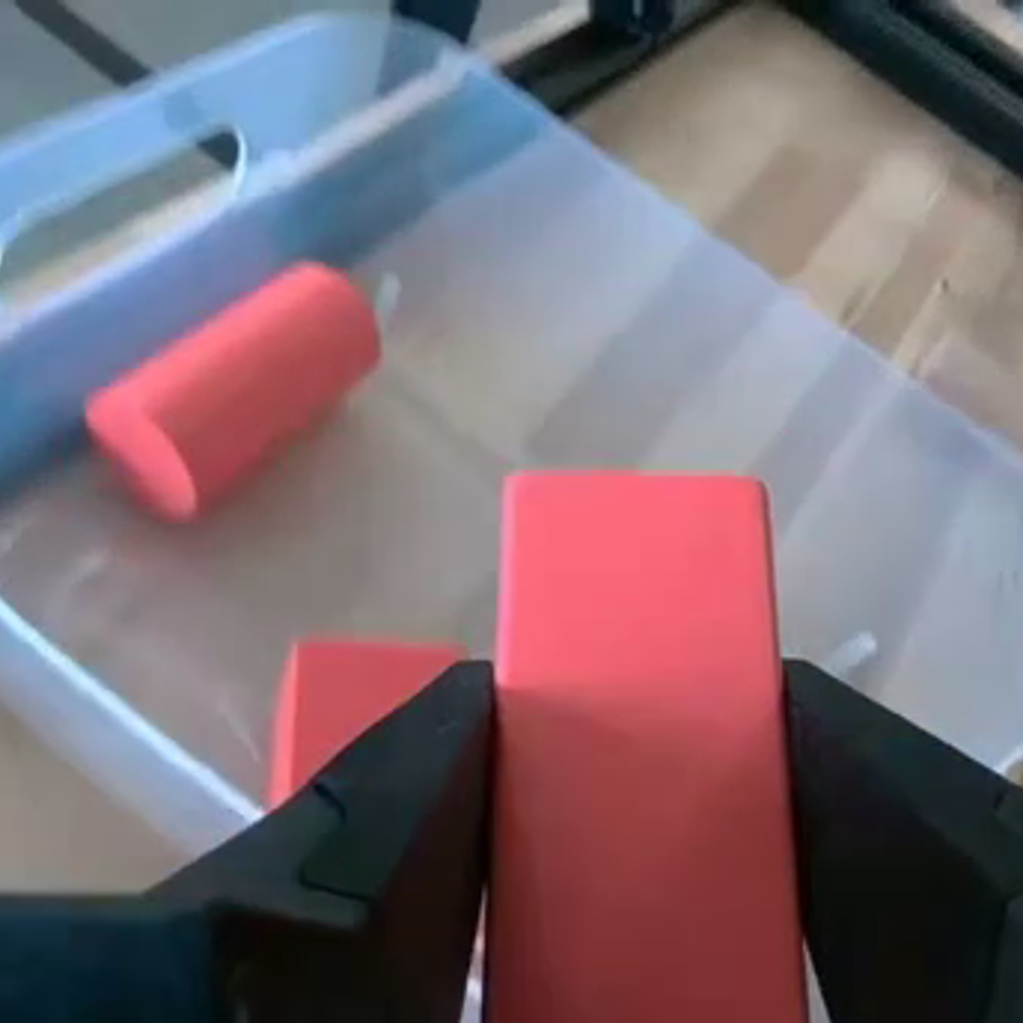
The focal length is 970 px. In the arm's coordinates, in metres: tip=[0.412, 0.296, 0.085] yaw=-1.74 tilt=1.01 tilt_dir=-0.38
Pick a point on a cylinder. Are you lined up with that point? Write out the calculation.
Cylinder: pixel (233, 382)
Going straight down, the gripper lands at: (640, 712)
Offset right in the picture ≈ -0.059 m
Offset up in the picture ≈ 0.093 m
Picture right, in the arm's axes = (cos(yaw), sin(yaw)) = (cos(-1.74), sin(-1.74)) = (-0.168, -0.986)
Picture up, in the arm's axes = (-sin(yaw), cos(yaw)) = (0.986, -0.168)
Move = offset right × picture right + offset up × picture up = -0.059 × (-0.168, -0.986) + 0.093 × (0.986, -0.168) = (0.102, 0.043) m
Goal = tip + move = (0.412, 0.296) + (0.102, 0.043) = (0.514, 0.339) m
Distance to move = √(0.102² + 0.043²) = 0.111 m
Lined up (within 0.02 m)? 0.111 ≥ 0.02, so no
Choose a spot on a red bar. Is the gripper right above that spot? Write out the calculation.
Red bar: pixel (634, 700)
Going straight down, the gripper lands at: (640, 712)
Offset right in the picture ≈ -0.005 m
Offset up in the picture ≈ -0.005 m
Picture right, in the arm's axes = (cos(yaw), sin(yaw)) = (cos(-1.74), sin(-1.74)) = (-0.168, -0.986)
Picture up, in the arm's axes = (-sin(yaw), cos(yaw)) = (0.986, -0.168)
Move = offset right × picture right + offset up × picture up = -0.005 × (-0.168, -0.986) + (-0.005) × (0.986, -0.168) = (-0.004, 0.006) m
Goal = tip + move = (0.412, 0.296) + (-0.004, 0.006) = (0.408, 0.302) m
Distance to move = √((-0.004)² + 0.006²) = 0.007 m
Lined up (within 0.02 m)? 0.007 < 0.02, so yes
